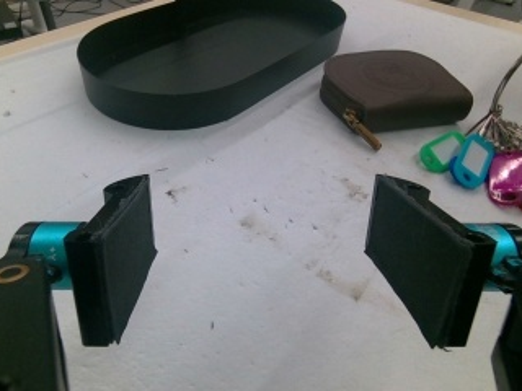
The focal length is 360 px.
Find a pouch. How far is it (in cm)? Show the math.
Position in the image: (397, 90)
Edge pixels: (320, 92), (470, 92)
Span in pixels = 470 - 320 = 150 px
Real span ~ 11.5 cm
Distance from the camera = focal length * real span / span in pixels = 360 * 11.5 / 150 = 27.6 cm
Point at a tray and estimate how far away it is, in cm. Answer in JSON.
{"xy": [211, 56], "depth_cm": 35.1}
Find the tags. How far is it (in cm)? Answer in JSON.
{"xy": [504, 166], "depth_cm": 23.3}
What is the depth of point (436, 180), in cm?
24.0
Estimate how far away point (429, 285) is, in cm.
8.2
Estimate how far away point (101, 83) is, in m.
0.252
